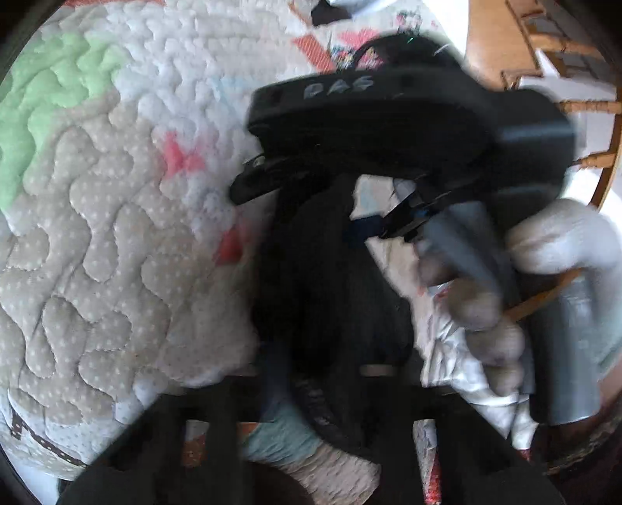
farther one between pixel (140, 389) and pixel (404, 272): pixel (404, 272)
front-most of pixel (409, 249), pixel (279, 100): pixel (279, 100)
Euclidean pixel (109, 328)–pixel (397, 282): 38.0 cm
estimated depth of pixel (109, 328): 6.3 cm
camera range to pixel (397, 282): 37.4 cm
